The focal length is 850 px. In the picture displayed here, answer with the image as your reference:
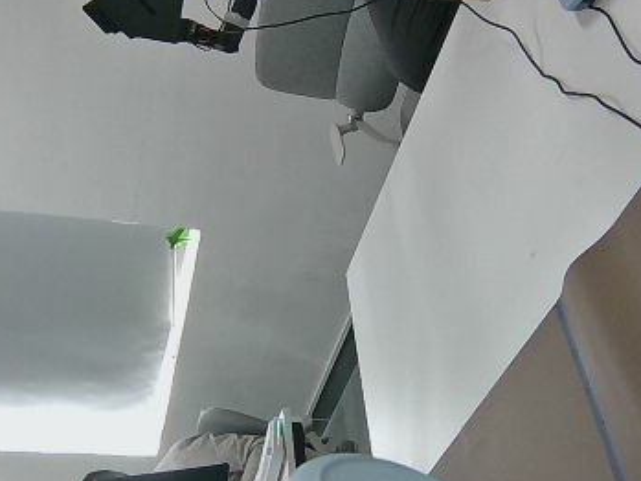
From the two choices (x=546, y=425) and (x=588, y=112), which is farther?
(x=588, y=112)

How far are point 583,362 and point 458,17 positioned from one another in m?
0.771

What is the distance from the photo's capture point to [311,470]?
0.263 m

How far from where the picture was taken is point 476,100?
124.0 centimetres

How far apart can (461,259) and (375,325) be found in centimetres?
37.9

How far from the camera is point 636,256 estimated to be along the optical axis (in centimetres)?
66.4

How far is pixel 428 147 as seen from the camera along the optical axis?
140.6 centimetres

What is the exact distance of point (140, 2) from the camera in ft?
3.904

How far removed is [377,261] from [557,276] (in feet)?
2.114

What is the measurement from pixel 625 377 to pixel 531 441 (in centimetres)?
15.7

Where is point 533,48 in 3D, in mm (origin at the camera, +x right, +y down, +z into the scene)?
(272, -245, 1087)

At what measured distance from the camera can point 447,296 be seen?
1.271 m

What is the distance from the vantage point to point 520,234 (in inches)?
42.07

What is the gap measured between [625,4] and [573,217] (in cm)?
23.3

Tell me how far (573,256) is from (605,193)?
0.085 metres

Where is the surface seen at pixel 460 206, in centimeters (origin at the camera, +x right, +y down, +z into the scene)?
(20.7, -5.0, 125.9)

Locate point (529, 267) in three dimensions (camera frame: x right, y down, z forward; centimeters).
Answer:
(25.7, 3.3, 104.0)

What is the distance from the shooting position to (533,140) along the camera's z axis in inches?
41.81

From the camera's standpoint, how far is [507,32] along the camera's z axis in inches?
46.00
